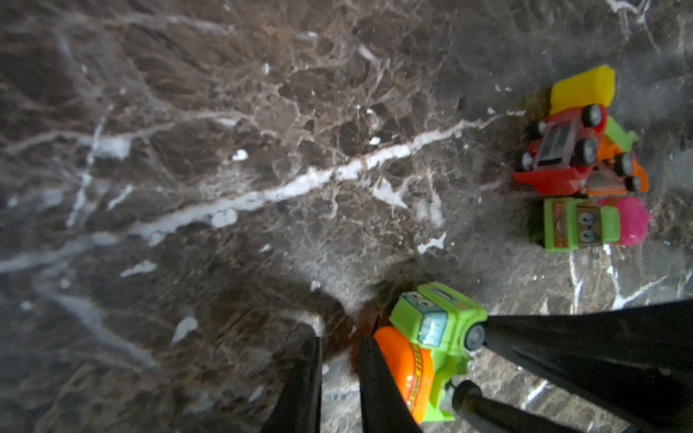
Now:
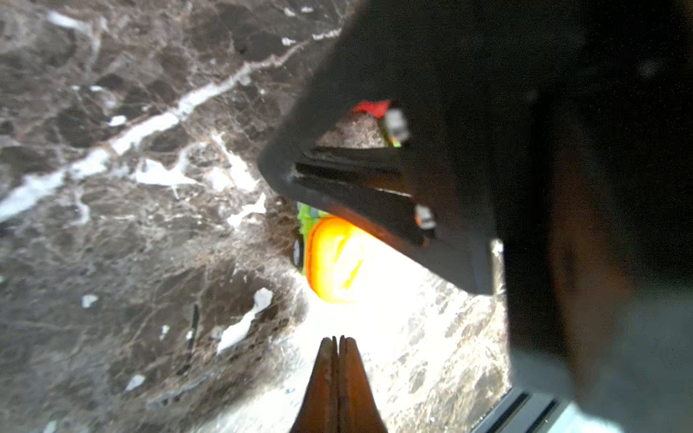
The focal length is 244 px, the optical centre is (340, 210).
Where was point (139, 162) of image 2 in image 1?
[377, 179]
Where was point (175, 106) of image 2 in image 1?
[411, 141]
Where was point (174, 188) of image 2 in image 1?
[393, 208]
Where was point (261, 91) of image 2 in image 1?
[465, 146]
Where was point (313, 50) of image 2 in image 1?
[504, 123]
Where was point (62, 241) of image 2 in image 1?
[314, 229]
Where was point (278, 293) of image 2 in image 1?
hidden
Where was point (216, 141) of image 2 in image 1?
[428, 178]
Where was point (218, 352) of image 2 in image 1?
hidden
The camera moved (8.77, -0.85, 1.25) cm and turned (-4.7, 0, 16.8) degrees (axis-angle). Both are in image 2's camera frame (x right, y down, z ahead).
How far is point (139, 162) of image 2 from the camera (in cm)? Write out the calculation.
Same point in image 1: (377, 179)
Lens distortion: small
Corrected for the turn = (377, 179) rotated by (4.7, 0, -16.8) degrees = (364, 149)
Shift in x = 364 - 139 = 225 px
Pixels from centre = 364 - 340 = 24 px
Depth = (focal length * move right - pixels from centre * move ahead) / shift = (244 * 8.77 - 24 * 1.25) / 225 = (2139.88 - 30) / 225 = 2109.88 / 225 = 9.4 cm
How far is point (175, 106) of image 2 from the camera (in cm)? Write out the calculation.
Same point in image 1: (411, 141)
Lens distortion: small
Corrected for the turn = (411, 141) rotated by (4.7, 0, -16.8) degrees = (387, 101)
Shift in x = 387 - 175 = 212 px
Pixels from centre = 387 - 340 = 47 px
Depth = (focal length * move right - pixels from centre * move ahead) / shift = (244 * 8.77 - 47 * 1.25) / 212 = (2139.88 - 58.75) / 212 = 2081.13 / 212 = 9.8 cm
